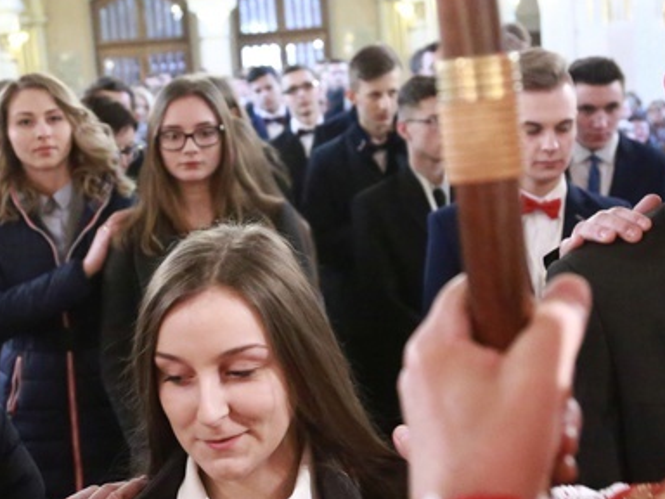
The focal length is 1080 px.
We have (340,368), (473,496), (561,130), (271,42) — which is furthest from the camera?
(271,42)

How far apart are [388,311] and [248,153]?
29.6 inches

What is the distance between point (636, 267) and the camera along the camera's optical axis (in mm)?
1692

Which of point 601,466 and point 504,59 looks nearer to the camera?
point 504,59

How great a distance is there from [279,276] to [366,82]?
9.90 ft

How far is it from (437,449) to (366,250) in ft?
10.1

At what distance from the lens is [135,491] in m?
1.83

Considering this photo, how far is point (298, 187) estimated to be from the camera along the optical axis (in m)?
6.11

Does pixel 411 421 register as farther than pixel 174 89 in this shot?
No

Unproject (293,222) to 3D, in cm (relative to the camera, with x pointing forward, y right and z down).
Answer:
(334, -12, -8)

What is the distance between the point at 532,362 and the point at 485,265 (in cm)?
8

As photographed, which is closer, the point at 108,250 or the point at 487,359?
the point at 487,359

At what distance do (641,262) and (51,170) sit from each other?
234 centimetres

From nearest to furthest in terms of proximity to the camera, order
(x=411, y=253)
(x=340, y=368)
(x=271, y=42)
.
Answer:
(x=340, y=368) < (x=411, y=253) < (x=271, y=42)

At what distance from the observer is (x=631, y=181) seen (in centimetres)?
426

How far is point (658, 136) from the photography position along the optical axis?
1033cm

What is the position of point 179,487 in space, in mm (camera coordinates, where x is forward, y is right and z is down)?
(1769, -252, 391)

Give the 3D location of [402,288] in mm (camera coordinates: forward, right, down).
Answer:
(3801, 246, 137)

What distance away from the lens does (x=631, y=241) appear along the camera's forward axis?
172 cm

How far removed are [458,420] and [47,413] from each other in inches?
106

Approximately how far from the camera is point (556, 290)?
0.80 meters

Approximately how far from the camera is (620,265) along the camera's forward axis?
1701mm

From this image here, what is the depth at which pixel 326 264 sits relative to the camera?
4528mm
